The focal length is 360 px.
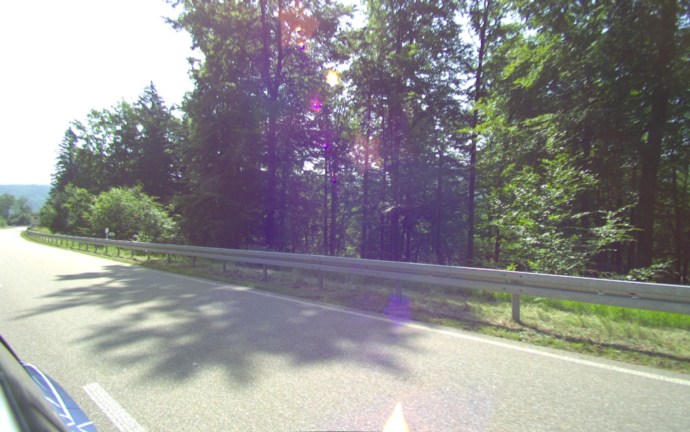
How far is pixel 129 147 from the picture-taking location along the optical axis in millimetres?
58166

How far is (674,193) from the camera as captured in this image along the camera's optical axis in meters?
18.2

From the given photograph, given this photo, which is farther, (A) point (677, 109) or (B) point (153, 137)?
(B) point (153, 137)

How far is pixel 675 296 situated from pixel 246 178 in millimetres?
29065

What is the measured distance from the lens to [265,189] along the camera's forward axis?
91.8 feet

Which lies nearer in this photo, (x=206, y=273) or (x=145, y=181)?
(x=206, y=273)

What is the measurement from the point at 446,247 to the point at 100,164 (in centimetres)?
5930

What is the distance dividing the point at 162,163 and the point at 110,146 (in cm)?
1485

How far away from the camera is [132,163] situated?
5965 cm

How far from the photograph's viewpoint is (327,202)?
1952 inches

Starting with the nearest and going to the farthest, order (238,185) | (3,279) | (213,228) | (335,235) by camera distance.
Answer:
(3,279) < (213,228) < (238,185) < (335,235)

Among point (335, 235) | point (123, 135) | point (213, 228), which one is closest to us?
point (213, 228)

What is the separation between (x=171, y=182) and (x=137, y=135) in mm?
9764

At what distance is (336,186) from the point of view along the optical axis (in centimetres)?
4213

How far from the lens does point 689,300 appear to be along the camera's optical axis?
3.93m

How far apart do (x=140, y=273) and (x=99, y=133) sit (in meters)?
66.3

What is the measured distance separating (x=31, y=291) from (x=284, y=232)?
66.9 ft

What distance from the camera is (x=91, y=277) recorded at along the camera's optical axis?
1051cm

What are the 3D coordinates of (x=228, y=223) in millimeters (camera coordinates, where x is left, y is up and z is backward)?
(8112, -640, -26216)

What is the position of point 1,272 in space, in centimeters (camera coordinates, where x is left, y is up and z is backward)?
(1093, -181, -1160)

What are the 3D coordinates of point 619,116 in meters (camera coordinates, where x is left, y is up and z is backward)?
(-9.56, 3.26, -12.24)

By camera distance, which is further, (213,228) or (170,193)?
(170,193)

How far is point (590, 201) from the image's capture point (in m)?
12.3
